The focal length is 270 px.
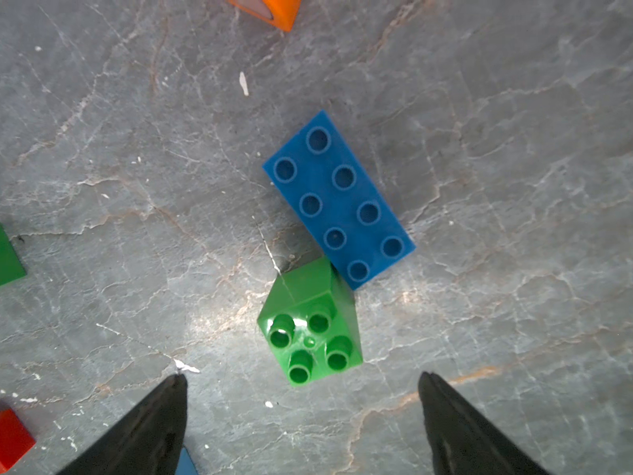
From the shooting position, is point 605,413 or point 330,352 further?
point 605,413

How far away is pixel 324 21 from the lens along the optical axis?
0.355 feet

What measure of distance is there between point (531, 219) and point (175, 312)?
18.5 centimetres

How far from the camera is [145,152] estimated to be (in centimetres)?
12.6

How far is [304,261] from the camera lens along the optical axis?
136mm

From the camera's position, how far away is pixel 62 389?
17.0 cm

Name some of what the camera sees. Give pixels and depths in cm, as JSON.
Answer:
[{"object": "green brick", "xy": [312, 325], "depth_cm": 9.9}, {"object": "blue brick", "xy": [337, 197], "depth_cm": 10.6}]

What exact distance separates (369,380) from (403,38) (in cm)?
15.6

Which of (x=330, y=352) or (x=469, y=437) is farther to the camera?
(x=330, y=352)

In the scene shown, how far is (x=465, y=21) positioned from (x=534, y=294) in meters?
0.117

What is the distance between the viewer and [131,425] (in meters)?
0.067

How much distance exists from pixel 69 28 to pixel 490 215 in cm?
20.5

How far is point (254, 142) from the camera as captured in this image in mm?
122

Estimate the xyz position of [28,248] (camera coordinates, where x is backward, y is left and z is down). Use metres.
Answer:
(-0.144, 0.165, 0.006)

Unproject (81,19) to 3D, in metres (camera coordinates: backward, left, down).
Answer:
(-0.112, 0.104, -0.090)

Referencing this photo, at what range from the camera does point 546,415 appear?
150mm

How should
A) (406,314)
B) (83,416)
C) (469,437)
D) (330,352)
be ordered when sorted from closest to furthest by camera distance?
(469,437)
(330,352)
(406,314)
(83,416)

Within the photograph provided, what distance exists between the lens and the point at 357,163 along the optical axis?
103mm
